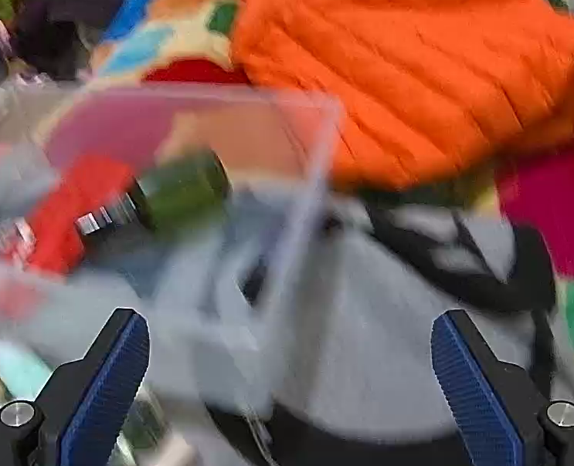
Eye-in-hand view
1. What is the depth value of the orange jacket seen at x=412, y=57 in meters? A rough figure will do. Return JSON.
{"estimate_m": 0.47}
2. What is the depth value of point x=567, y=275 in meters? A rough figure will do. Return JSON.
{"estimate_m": 0.41}
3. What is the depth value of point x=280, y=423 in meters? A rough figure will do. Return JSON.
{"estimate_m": 0.21}
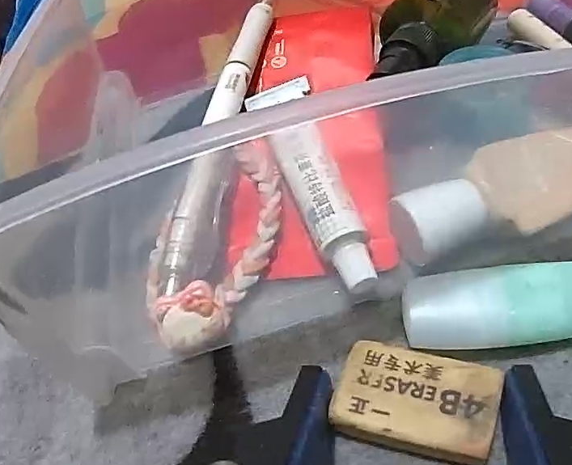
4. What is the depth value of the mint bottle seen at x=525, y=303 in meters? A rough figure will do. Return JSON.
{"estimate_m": 0.12}
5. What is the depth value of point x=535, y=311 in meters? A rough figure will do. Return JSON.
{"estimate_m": 0.12}
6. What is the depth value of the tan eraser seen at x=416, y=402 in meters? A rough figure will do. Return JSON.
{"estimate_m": 0.11}
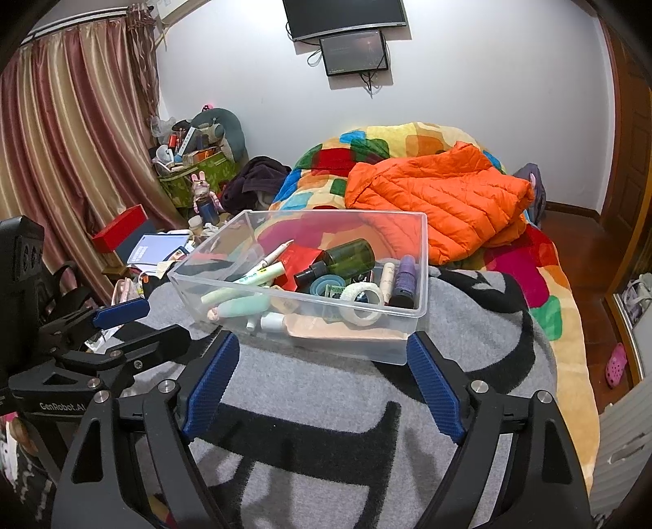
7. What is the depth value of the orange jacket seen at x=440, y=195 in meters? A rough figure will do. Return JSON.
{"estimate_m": 0.48}
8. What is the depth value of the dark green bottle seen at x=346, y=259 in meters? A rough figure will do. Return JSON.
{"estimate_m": 0.29}
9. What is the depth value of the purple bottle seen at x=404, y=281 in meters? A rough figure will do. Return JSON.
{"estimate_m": 0.25}
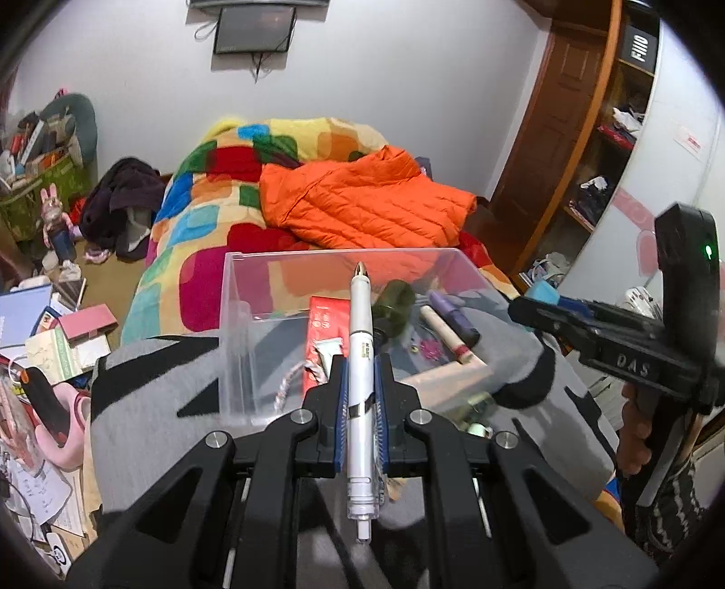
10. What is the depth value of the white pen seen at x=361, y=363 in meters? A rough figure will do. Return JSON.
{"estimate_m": 0.11}
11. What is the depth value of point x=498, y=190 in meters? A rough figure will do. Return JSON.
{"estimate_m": 2.20}
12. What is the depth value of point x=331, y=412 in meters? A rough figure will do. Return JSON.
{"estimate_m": 0.08}
